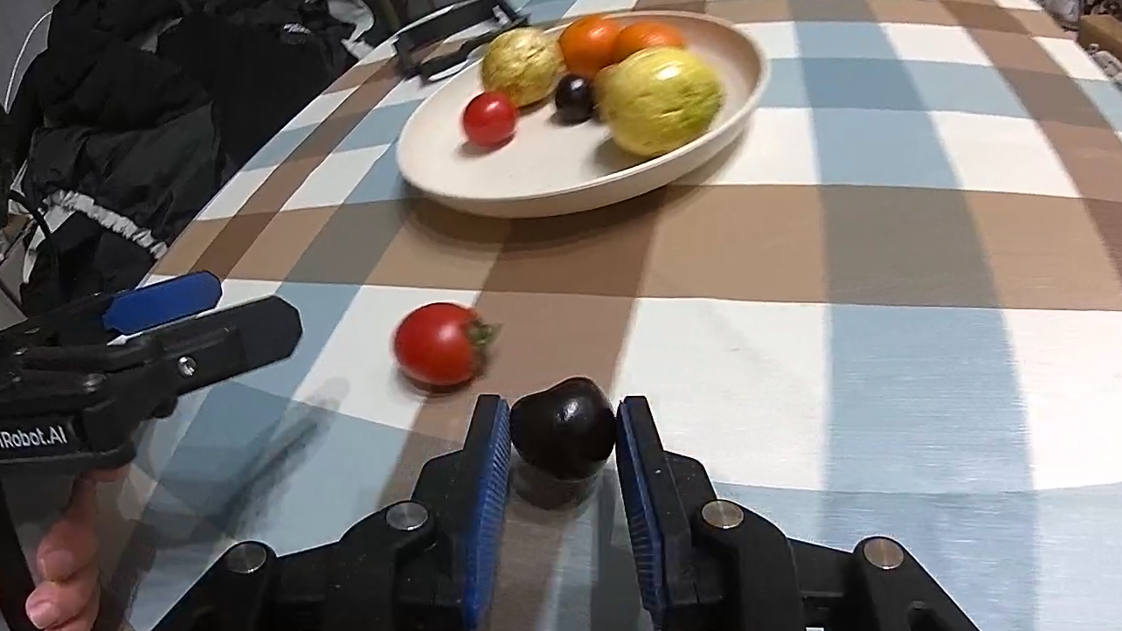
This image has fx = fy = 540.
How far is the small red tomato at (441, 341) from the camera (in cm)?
19.3
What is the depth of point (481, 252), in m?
0.247
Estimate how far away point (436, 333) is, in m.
0.182
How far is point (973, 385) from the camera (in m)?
0.131
